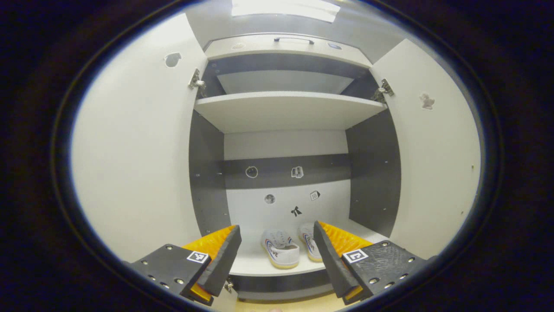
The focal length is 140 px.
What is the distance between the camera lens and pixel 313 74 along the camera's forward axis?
39.9 centimetres

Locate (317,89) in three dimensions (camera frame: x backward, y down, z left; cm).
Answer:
(-50.2, -32.7, -17.0)

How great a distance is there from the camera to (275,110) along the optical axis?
0.365 metres

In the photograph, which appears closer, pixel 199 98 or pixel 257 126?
pixel 199 98

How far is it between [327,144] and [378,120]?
0.243m

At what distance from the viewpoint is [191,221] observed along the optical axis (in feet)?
0.659

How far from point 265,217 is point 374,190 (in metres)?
0.424

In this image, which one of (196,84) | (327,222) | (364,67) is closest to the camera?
(196,84)

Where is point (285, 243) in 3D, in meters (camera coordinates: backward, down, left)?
(-0.336, 0.291, -0.026)

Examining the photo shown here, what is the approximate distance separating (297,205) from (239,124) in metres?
0.402

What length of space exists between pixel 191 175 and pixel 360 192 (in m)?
0.566

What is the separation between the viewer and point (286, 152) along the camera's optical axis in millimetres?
535

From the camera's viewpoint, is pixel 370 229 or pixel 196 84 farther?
pixel 370 229

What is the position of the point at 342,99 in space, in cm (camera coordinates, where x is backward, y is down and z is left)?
(-29.7, -16.9, -16.7)

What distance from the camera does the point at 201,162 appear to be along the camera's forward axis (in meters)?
0.317

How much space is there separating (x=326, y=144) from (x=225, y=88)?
48.9 centimetres

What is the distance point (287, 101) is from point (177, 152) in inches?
10.74

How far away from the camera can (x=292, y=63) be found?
342mm

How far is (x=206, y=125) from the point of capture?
35.4 centimetres

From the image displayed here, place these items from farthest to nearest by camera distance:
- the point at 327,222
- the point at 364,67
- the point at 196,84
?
the point at 327,222
the point at 364,67
the point at 196,84

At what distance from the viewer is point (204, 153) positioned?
341 millimetres

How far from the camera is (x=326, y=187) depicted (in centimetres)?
52.2

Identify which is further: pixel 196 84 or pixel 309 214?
pixel 309 214
